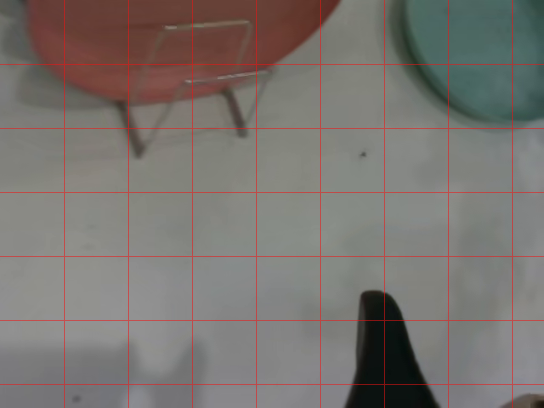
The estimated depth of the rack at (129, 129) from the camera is 38.9 cm.
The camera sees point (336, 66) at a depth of 47.2 cm.
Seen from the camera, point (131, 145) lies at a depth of 38.7 cm.
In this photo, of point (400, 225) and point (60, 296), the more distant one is point (400, 225).
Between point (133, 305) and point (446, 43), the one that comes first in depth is point (133, 305).
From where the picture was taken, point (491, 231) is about 48.2 cm away.
